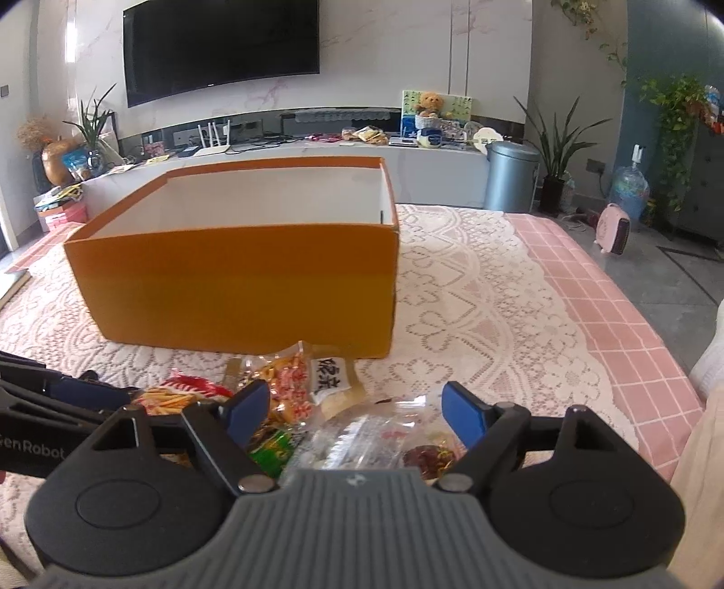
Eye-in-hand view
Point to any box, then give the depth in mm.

(x=240, y=281), 233 millimetres

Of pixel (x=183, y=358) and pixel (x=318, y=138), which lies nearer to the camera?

pixel (x=183, y=358)

